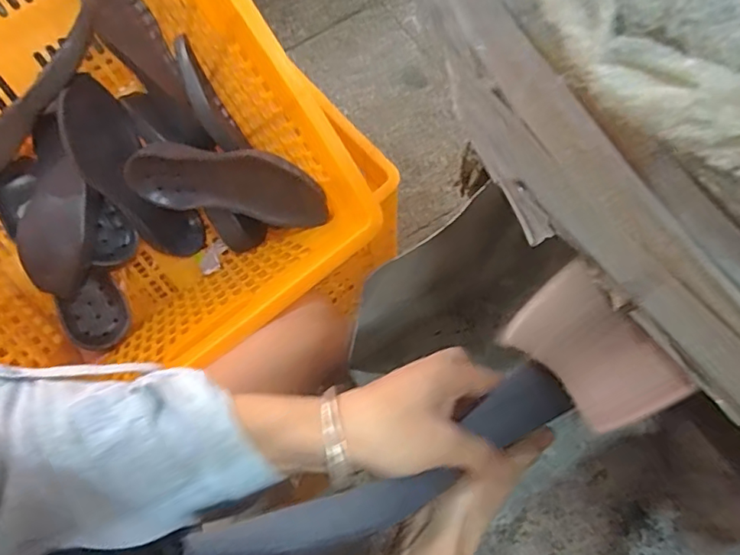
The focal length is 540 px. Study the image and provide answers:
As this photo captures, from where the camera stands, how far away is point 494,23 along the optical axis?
0.173 m

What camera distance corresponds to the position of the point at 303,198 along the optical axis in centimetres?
70.0

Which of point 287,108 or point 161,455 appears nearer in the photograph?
point 161,455

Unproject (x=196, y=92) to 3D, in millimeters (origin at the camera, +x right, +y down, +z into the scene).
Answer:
(-248, -265, 768)

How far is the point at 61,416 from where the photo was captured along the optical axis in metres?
0.278

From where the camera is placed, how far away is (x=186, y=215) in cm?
84.3

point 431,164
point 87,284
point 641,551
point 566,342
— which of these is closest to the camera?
point 566,342

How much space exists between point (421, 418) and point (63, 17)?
0.815 metres

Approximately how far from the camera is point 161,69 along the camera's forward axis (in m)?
0.813

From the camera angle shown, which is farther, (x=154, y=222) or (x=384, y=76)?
(x=384, y=76)

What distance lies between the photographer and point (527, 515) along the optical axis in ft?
1.941

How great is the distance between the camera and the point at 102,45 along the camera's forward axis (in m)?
0.793

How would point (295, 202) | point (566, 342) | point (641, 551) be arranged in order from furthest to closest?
point (295, 202), point (641, 551), point (566, 342)

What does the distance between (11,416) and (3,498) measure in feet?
0.130

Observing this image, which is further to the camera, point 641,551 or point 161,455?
point 641,551

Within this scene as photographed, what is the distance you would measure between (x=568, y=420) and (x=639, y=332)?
0.433 metres

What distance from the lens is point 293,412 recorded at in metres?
0.279

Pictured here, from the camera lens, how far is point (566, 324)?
0.845 ft

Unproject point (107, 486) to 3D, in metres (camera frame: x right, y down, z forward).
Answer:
(-0.137, 0.109, 0.279)

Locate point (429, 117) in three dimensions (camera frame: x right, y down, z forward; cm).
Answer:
(13.5, -36.4, 121.8)

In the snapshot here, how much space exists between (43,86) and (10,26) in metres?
0.163

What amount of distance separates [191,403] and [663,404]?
8.89 inches

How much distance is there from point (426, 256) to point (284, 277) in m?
0.208
